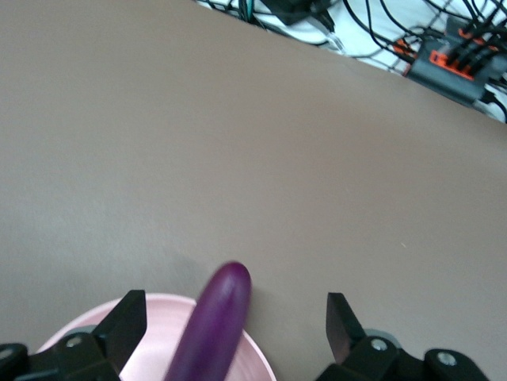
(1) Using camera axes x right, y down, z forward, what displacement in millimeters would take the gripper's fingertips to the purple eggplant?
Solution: (-19, 31, 38)
